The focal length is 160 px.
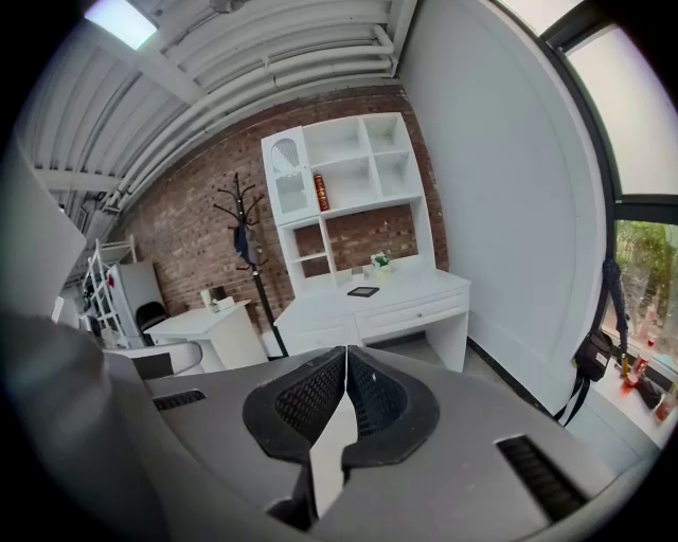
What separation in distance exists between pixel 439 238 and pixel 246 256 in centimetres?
156.4

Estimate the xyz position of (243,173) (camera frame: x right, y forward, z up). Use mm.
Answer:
(-939, 1190, 899)

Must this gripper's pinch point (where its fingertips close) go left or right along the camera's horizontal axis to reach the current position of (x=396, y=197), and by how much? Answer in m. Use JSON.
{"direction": "right", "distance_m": 0.334}

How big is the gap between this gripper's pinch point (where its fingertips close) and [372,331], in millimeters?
672

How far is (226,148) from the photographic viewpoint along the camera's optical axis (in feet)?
3.737

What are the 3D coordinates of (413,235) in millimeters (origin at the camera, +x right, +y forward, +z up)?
(578, 1271, 295)

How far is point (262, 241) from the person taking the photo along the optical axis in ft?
4.305

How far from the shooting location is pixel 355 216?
4.116 feet

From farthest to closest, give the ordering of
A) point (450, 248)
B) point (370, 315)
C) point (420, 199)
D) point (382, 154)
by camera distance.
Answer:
point (450, 248)
point (420, 199)
point (382, 154)
point (370, 315)

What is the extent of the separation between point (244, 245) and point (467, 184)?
159.7cm

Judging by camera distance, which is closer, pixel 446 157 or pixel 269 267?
pixel 446 157

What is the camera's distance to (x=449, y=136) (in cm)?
80.7

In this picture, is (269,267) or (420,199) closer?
(420,199)

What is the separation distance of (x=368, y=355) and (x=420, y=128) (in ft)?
5.895

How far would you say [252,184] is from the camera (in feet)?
3.979

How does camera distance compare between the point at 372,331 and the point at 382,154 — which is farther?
the point at 382,154

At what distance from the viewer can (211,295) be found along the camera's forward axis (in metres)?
1.295

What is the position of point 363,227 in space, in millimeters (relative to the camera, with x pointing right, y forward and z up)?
(153, 1270, 354)

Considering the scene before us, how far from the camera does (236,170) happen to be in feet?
3.887

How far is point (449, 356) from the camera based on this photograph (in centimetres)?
92.2

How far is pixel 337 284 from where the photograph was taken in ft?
3.826

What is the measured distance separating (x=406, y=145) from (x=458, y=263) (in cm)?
98.4

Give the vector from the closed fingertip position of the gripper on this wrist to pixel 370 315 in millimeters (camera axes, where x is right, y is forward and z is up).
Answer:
(121, 598, -154)

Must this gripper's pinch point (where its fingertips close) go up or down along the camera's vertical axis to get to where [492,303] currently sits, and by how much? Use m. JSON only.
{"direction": "down", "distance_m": 0.165}

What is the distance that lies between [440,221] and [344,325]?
3.925 ft

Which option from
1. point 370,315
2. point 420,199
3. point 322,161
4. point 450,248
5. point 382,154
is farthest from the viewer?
point 450,248

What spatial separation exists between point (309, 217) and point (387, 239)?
0.659 m
